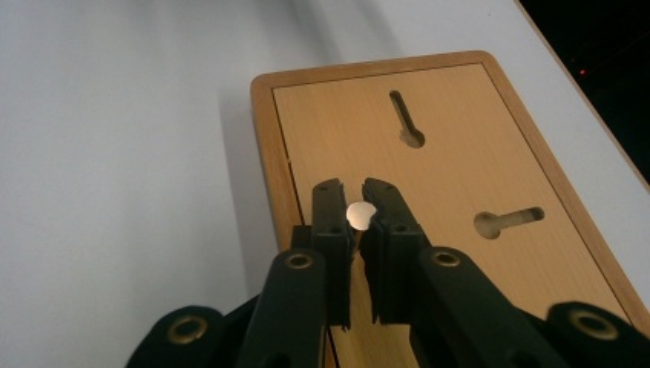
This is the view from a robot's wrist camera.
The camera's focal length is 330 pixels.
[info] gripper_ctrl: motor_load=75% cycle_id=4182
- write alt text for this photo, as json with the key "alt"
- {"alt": "a dark two-fingered gripper holding a small pale round-topped object above a wooden board with keyhole-shaped slots"}
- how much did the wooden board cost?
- can't tell from the photo
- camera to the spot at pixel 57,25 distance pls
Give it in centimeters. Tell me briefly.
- Looks like 13.4cm.
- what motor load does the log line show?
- 75%
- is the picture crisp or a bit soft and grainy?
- a bit soft and grainy
